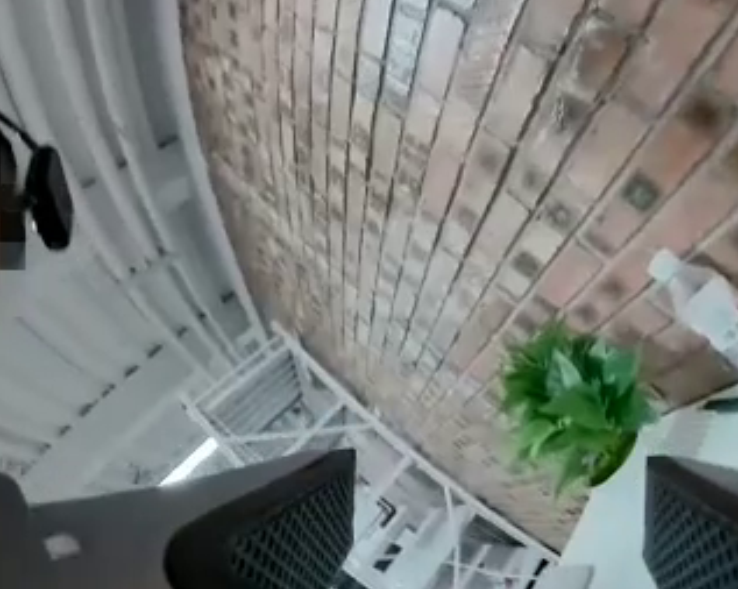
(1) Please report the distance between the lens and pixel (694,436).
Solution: 29.7 centimeters
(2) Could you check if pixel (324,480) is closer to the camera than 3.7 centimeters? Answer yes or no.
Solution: no
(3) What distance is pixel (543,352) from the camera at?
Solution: 37.4 centimeters
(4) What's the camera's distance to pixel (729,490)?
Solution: 3.6 centimeters
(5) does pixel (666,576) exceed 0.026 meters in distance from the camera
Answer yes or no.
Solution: yes
